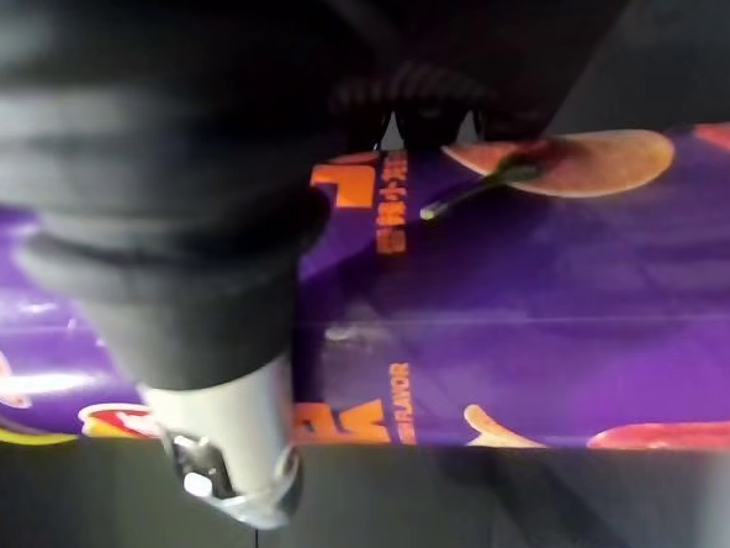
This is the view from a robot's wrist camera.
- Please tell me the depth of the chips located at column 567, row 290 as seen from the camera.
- 0.070 m
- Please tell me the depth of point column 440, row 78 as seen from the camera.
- 0.073 m
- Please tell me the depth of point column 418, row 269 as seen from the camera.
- 0.074 m
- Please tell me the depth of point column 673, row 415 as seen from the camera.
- 0.070 m
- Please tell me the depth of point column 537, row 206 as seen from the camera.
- 0.077 m
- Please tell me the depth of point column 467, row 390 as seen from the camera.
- 0.074 m
